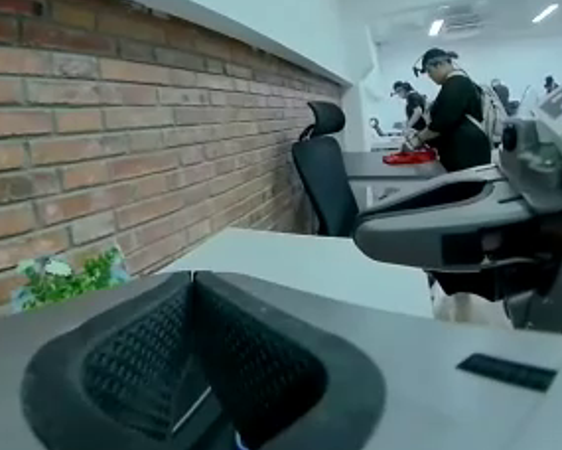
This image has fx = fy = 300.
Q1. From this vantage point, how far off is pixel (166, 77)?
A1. 70.5 centimetres.

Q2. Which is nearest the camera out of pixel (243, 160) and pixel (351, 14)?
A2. Pixel (243, 160).

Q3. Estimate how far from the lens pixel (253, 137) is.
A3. 122.2 centimetres.

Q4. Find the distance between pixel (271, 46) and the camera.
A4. 112.4 centimetres.

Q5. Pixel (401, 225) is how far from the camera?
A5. 18.2 centimetres.

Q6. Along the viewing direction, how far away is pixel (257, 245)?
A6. 92.3 centimetres.

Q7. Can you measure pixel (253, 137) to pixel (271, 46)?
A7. 40.9 centimetres.

